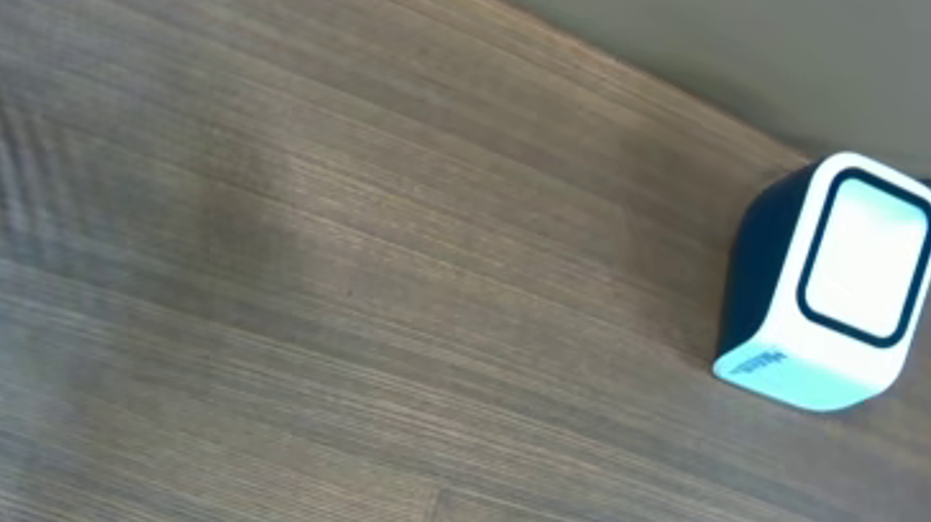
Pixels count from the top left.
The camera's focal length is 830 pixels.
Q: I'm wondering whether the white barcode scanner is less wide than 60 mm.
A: No.
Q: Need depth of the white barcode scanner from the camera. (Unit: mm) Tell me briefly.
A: Estimated at 427 mm.
